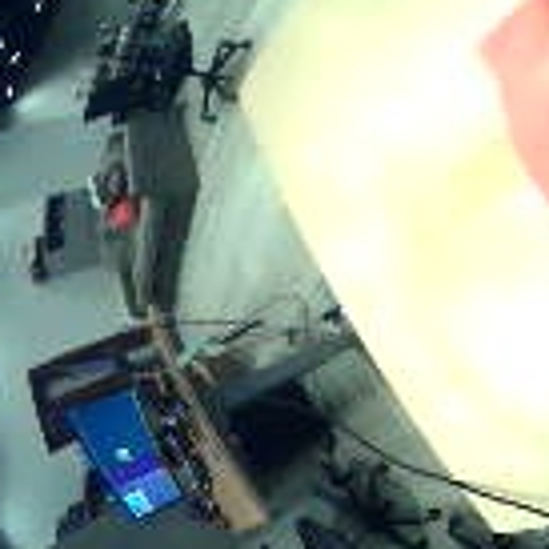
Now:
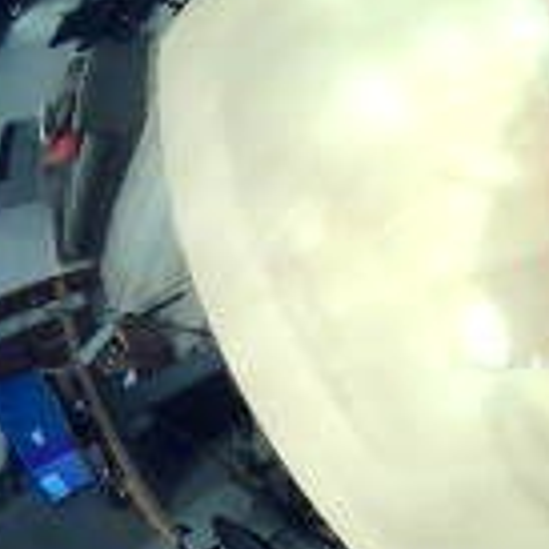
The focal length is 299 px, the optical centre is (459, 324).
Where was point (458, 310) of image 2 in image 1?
[461, 183]
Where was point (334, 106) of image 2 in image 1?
[384, 109]
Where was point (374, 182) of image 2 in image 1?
[411, 137]
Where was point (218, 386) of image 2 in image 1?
[301, 403]
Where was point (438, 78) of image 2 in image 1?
[431, 83]
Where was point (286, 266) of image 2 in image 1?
[370, 195]
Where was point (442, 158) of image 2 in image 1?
[440, 117]
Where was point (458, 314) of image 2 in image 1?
[462, 185]
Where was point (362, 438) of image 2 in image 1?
[422, 290]
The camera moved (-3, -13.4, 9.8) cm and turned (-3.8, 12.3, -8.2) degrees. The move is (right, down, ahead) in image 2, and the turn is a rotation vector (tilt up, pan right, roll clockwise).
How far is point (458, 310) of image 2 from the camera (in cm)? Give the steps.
Same point in image 1: (461, 183)
Lens distortion: too large to triangulate
Depth by eye ≈ 13.3 cm
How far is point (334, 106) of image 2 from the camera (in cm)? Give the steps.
Same point in image 1: (384, 109)
Lens distortion: too large to triangulate
Depth by eye ≈ 12.0 cm
